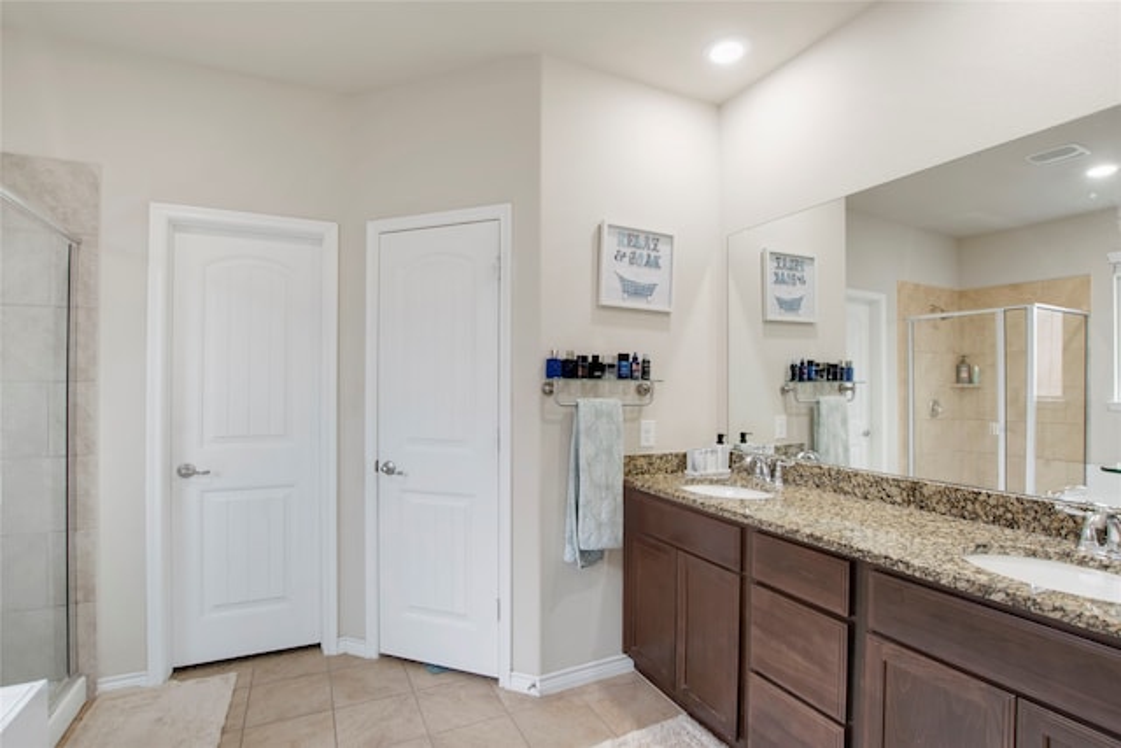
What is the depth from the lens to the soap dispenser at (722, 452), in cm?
253.1
